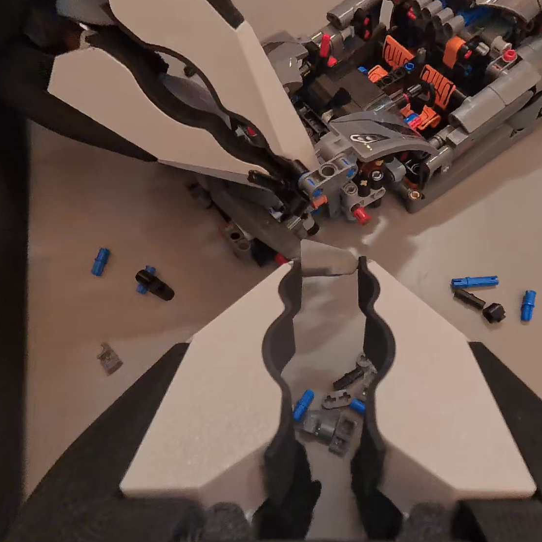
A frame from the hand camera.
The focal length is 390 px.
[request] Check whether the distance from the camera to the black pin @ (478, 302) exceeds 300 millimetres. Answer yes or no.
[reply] no
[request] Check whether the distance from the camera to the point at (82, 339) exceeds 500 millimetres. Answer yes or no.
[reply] no
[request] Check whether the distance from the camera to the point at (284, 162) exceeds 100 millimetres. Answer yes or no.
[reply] yes
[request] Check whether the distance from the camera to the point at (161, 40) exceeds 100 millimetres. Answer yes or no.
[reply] yes
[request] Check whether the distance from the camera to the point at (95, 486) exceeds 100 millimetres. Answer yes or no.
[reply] no
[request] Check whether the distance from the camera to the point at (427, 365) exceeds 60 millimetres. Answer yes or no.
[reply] yes
